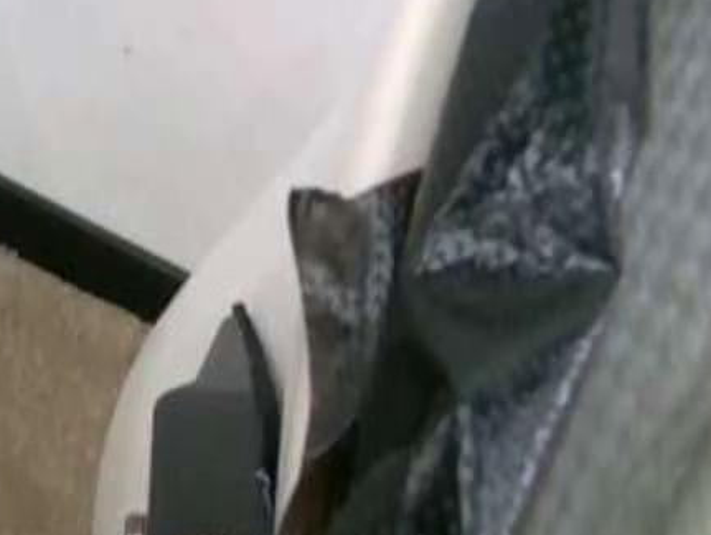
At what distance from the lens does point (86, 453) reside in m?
0.570

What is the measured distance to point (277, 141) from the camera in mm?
598

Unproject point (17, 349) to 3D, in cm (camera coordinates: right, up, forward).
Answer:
(-25.8, -4.5, 58.0)

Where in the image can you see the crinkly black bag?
(495, 278)

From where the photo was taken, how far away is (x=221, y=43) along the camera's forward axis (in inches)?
21.83

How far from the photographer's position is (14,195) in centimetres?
60.2

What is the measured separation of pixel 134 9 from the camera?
53.6 cm

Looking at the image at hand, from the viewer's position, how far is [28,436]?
548 millimetres

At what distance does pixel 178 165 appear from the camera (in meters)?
0.603

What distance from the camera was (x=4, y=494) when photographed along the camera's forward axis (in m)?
0.513

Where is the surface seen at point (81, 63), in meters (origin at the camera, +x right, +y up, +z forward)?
(-0.192, 0.109, 0.553)
